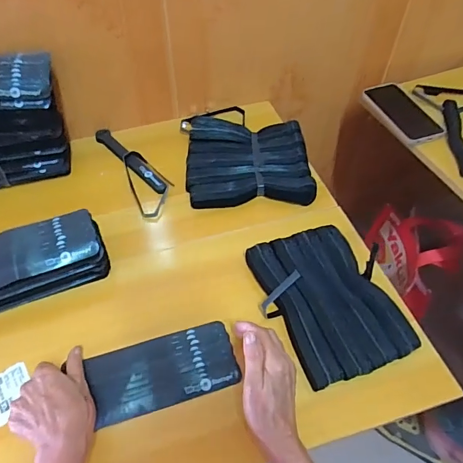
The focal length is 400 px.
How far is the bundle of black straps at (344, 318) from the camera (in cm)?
51.5
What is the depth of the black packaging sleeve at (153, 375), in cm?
47.7
